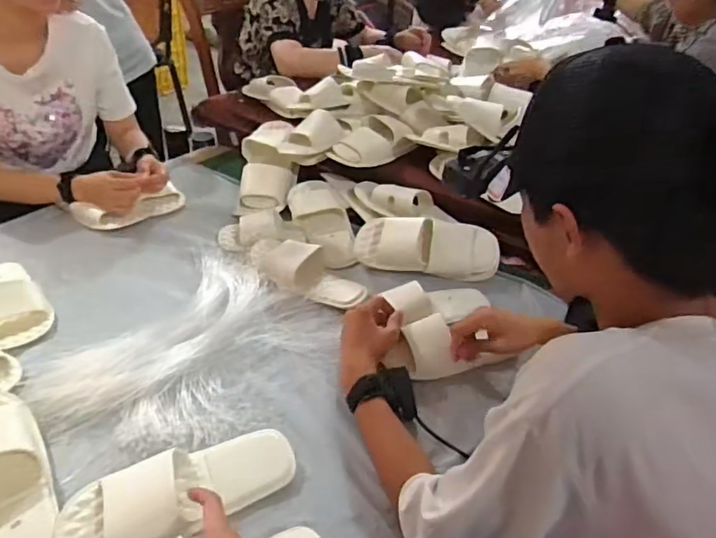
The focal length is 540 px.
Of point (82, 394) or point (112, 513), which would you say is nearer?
point (112, 513)

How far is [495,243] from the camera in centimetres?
91.8

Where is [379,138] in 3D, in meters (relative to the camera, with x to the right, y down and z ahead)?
(0.043, -0.248, 1.036)

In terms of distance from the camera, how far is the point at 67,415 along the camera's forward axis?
0.693m

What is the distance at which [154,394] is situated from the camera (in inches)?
28.70

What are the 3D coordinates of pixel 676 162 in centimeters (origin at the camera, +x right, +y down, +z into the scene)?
(25.7, -8.6, 42.8)

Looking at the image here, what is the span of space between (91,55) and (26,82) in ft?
0.430

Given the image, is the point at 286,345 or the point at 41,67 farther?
the point at 41,67

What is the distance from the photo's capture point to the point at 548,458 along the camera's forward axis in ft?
1.420

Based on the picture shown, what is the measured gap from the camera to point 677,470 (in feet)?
1.361

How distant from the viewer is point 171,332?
0.802m

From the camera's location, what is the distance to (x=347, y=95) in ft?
3.760

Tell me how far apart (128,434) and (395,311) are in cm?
38.6

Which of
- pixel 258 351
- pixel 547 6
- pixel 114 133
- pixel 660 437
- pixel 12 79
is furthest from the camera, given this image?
pixel 547 6

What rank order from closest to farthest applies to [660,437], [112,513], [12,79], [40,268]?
1. [660,437]
2. [112,513]
3. [40,268]
4. [12,79]

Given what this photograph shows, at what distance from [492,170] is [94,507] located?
1.824 ft

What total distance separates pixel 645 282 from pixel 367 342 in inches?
14.70

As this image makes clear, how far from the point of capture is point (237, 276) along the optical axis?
2.976 feet

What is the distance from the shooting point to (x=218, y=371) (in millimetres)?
762

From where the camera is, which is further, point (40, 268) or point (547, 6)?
point (547, 6)

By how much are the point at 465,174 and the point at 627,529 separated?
1.212 feet

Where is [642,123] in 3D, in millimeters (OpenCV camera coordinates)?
(231, -118, 430)

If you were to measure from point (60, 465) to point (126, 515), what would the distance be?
0.471 feet
